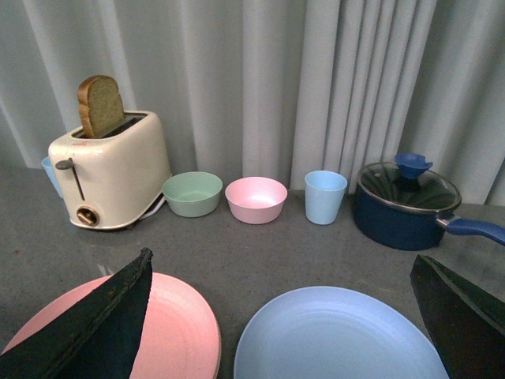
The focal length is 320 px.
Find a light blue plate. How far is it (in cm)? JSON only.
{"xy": [314, 332], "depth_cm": 38.4}
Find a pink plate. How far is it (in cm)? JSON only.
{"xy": [179, 347], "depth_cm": 35.7}
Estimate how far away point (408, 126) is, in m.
0.612
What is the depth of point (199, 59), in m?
0.571
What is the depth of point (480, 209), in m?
0.628
